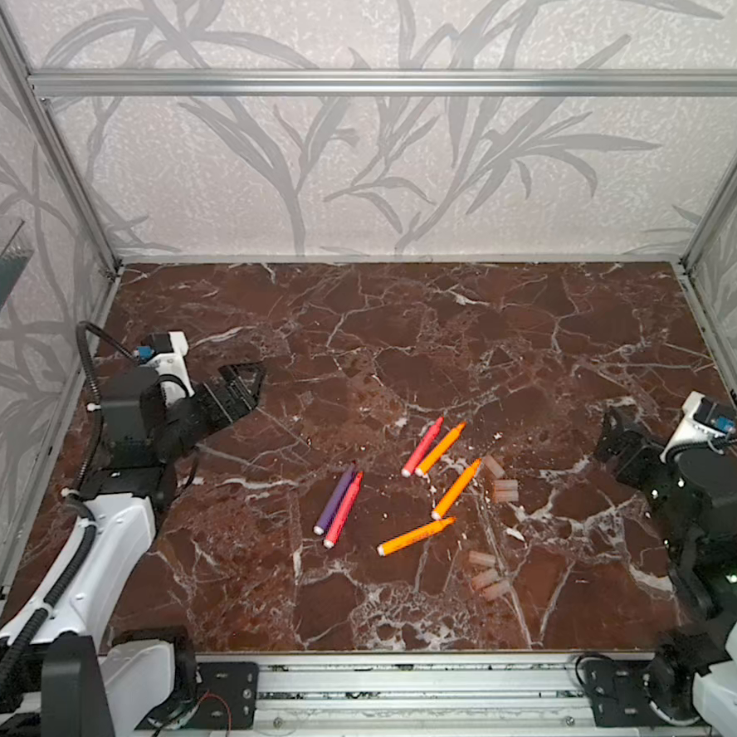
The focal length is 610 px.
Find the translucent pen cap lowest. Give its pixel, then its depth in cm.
(488, 580), 84.1 cm
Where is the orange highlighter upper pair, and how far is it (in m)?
(422, 469), 0.941 m
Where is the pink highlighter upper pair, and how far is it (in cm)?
(438, 423), 99.9 cm
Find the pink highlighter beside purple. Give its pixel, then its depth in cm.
(353, 494), 91.6 cm
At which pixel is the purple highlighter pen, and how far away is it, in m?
(344, 480), 0.934 m
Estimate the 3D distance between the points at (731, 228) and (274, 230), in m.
0.89
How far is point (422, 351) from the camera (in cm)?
110.1
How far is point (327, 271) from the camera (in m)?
1.23
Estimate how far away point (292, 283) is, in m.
1.21
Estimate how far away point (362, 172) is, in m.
1.13
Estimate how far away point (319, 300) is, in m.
1.18
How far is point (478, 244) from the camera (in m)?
1.26
